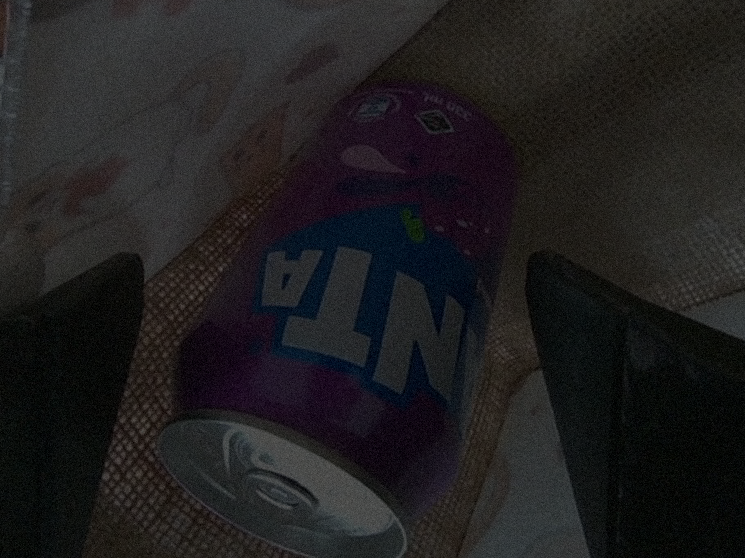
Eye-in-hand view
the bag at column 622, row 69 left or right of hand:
right
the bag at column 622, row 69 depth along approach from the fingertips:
1.7 inches
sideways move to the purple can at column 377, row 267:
0.3 inches to the right
